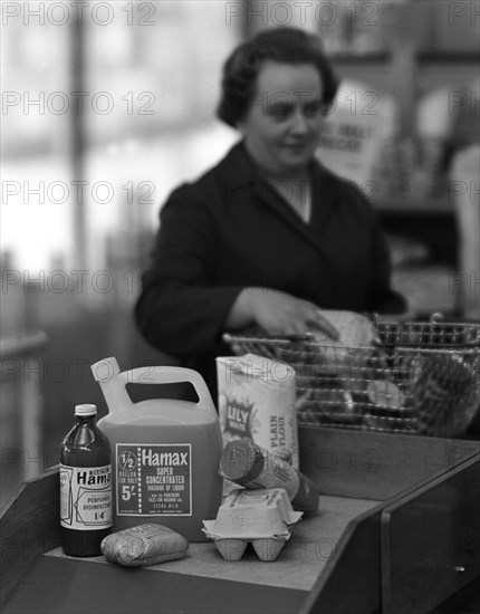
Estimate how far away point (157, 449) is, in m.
2.739
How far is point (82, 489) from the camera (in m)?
2.694
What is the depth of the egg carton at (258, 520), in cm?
268.2
